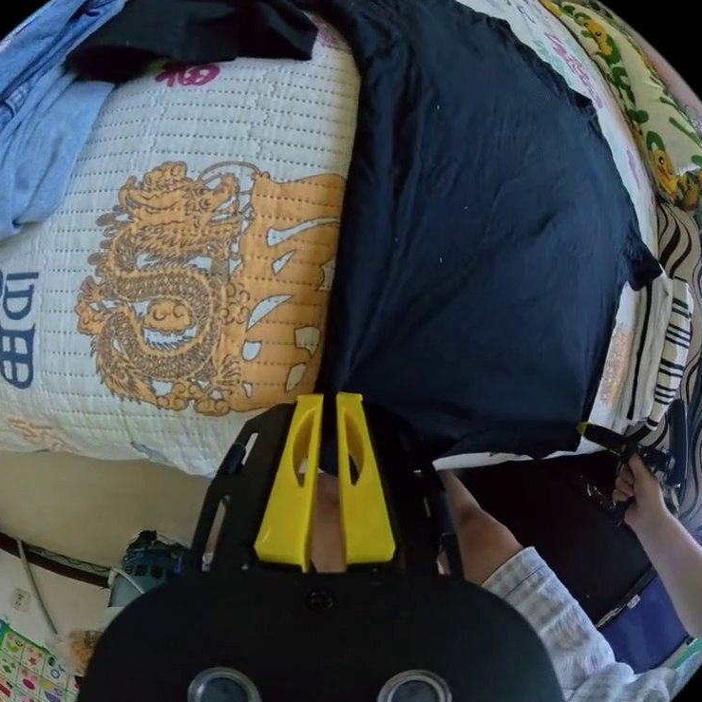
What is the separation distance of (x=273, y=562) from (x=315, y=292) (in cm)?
15.0

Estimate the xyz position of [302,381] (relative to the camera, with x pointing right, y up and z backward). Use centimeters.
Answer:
(-3.2, -2.0, -17.2)

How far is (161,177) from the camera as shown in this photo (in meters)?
0.122

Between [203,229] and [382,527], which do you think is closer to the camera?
[382,527]

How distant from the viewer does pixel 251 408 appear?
0.163m

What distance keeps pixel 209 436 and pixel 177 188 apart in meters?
0.163

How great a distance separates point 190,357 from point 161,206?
9.8 centimetres

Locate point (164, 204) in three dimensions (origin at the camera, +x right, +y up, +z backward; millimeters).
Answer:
(-110, 95, -127)

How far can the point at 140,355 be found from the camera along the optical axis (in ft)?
0.436

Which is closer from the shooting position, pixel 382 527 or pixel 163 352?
pixel 382 527

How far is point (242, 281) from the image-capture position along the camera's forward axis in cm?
15.2

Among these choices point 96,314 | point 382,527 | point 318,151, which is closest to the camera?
point 382,527

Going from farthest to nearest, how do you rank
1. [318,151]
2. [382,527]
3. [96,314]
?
1. [318,151]
2. [96,314]
3. [382,527]

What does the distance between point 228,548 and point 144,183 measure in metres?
0.196

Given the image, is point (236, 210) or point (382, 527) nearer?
point (382, 527)

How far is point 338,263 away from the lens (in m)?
0.163

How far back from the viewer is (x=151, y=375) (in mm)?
136

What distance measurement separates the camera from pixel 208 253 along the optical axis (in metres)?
0.142

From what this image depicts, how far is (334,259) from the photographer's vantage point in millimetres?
169

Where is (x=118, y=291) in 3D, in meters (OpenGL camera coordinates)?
(-0.140, 0.043, -0.123)

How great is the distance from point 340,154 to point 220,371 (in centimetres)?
16.5

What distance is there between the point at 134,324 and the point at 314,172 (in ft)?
0.487

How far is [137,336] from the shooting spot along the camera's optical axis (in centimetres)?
13.1
